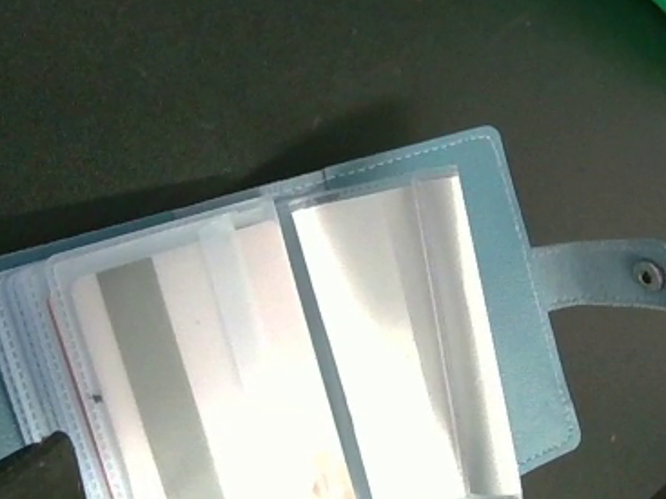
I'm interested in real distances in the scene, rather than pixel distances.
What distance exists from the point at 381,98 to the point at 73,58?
3.72 inches

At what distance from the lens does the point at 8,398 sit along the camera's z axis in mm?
144

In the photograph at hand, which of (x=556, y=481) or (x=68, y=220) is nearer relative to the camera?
(x=68, y=220)

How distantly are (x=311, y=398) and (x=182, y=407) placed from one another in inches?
1.42

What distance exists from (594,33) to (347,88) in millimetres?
155

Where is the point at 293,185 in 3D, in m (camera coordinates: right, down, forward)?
(-0.010, -0.017, 0.187)

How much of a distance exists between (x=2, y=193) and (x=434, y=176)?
0.096 m

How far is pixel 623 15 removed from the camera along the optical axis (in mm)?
329

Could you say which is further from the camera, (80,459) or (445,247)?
(445,247)

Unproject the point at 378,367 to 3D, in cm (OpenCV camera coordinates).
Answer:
(1.2, 3.2, 19.2)

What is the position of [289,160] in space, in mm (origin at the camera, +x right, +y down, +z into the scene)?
(-12, -25, 201)

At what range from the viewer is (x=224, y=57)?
19.0 cm

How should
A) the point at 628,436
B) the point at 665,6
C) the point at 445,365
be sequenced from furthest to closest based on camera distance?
the point at 665,6, the point at 628,436, the point at 445,365

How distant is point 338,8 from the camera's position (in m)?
0.217

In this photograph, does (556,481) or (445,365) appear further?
(556,481)

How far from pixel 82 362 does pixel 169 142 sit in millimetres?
60

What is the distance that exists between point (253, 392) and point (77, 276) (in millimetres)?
49

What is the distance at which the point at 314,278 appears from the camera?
0.186 m

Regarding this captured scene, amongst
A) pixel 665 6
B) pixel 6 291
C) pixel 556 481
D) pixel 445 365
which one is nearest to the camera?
pixel 6 291

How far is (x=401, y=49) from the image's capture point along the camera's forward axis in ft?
0.762

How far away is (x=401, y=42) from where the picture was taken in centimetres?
23.2

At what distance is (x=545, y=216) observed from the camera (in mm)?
274

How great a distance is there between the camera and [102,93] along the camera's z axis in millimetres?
170
